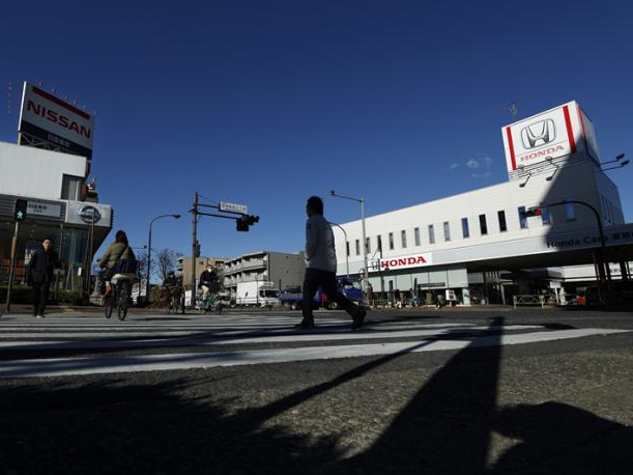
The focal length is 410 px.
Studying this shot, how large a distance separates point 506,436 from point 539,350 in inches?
112

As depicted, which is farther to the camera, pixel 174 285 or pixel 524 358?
pixel 174 285

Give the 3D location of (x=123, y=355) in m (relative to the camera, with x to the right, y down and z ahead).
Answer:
(-1.54, 0.94, 3.21)

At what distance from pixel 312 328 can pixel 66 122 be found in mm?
35451

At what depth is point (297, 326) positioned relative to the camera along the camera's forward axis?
249 inches

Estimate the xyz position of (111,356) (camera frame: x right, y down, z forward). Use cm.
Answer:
(-160, 93, 314)

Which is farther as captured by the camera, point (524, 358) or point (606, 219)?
point (606, 219)

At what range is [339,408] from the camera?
185 centimetres

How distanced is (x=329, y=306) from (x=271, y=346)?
2544 cm

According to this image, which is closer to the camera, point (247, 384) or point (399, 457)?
point (399, 457)

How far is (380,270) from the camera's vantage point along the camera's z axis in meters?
44.2

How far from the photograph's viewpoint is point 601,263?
27.3 metres

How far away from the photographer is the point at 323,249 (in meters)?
5.96

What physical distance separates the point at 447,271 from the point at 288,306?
15.5 meters

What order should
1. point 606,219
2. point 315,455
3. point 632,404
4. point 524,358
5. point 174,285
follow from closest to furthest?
point 315,455, point 632,404, point 524,358, point 174,285, point 606,219

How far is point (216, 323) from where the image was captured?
26.8 feet

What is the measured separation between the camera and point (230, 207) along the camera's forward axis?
26058 millimetres

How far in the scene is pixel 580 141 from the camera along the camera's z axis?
36.1 m

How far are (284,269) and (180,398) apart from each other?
78099 mm

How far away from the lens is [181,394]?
201 cm

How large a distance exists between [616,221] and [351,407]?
1710 inches

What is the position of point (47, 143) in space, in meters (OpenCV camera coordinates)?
(-21.15, -7.35, 31.35)

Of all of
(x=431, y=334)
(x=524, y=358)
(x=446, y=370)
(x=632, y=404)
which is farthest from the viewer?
(x=431, y=334)
